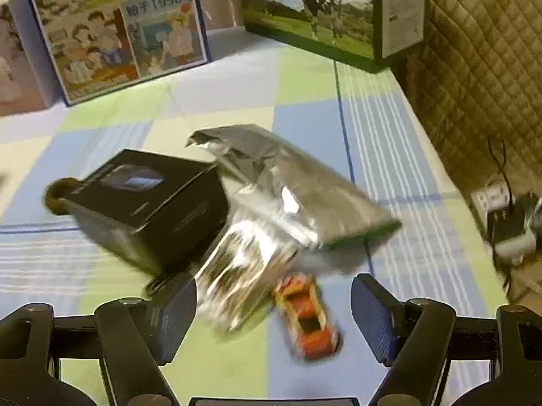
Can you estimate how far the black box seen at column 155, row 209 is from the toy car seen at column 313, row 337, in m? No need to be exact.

0.13

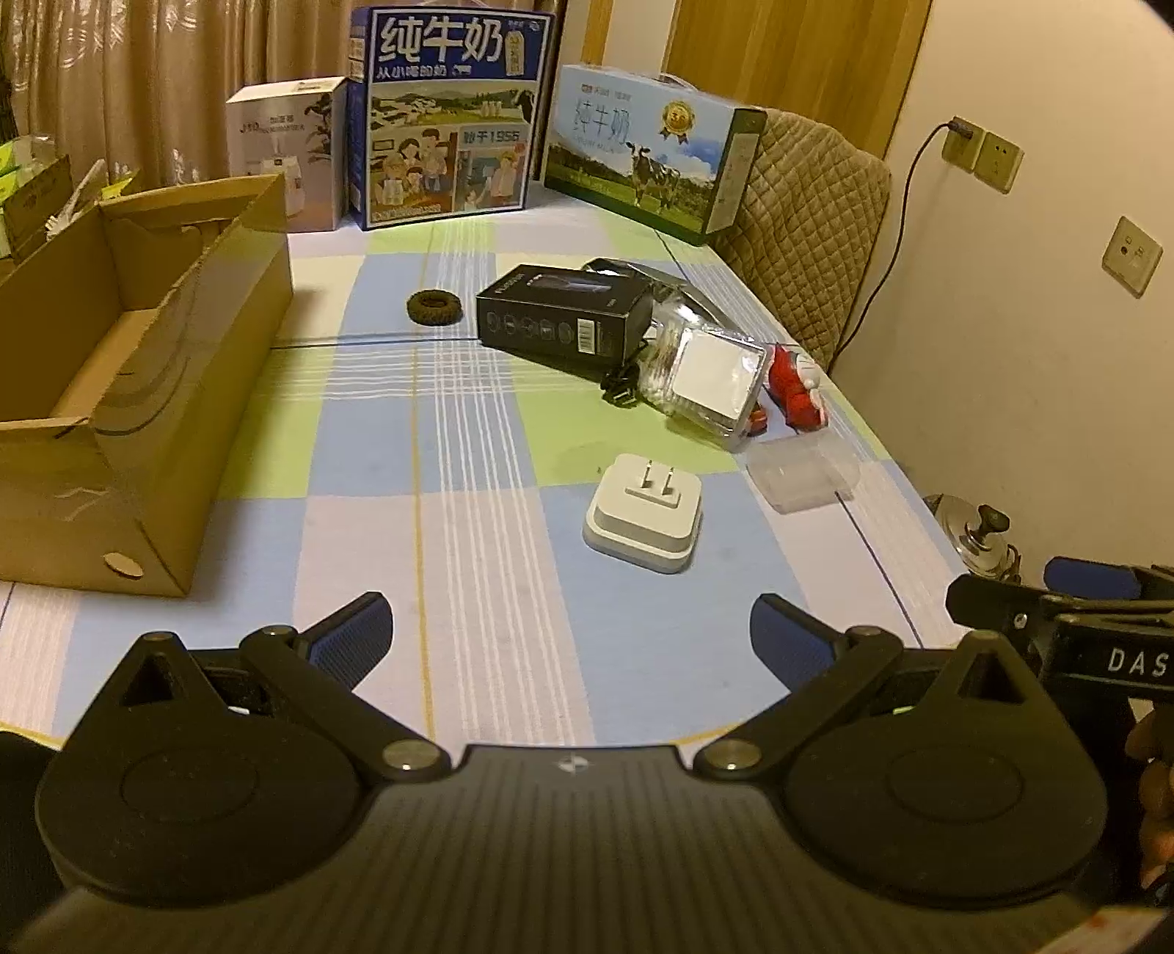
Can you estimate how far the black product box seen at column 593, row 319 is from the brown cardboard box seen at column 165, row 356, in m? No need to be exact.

0.29

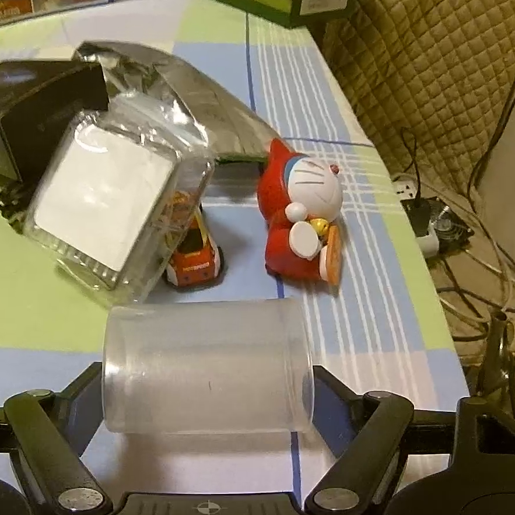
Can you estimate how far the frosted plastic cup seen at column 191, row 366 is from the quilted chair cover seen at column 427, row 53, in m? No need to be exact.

0.72

